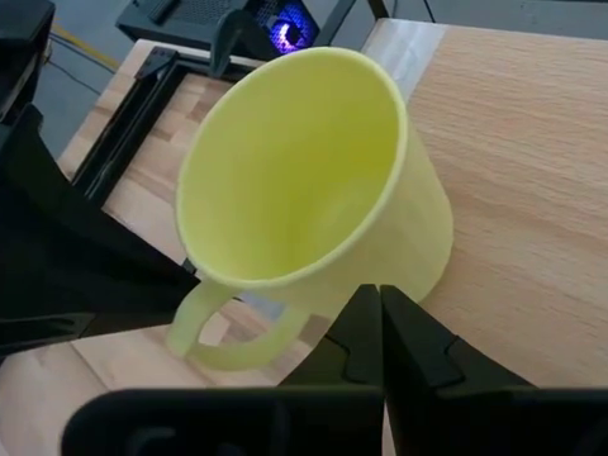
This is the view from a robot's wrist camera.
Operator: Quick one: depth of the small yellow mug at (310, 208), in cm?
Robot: 19.8 centimeters
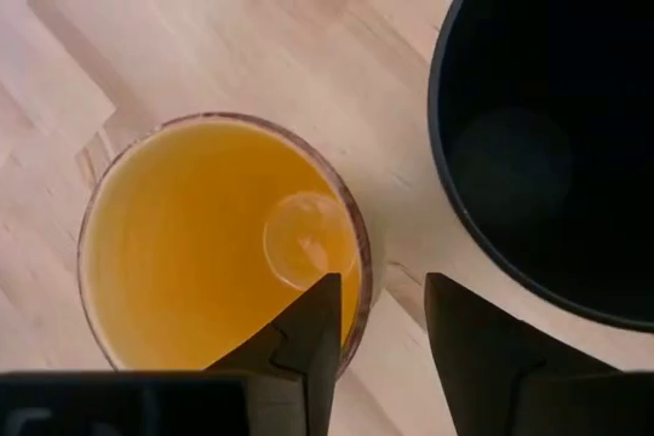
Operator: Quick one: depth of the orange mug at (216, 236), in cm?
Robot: 16.5 centimeters
